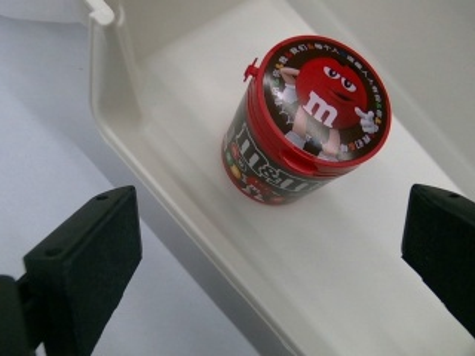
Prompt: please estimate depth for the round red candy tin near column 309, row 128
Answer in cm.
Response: Around 13.2 cm.

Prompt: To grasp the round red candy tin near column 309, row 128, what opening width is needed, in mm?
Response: Around 59 mm.

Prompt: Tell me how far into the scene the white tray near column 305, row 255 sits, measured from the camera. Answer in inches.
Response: Around 7.8 in.

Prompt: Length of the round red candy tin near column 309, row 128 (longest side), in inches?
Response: Around 3.6 in.

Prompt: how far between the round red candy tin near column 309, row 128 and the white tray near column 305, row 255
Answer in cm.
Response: Around 9.6 cm.

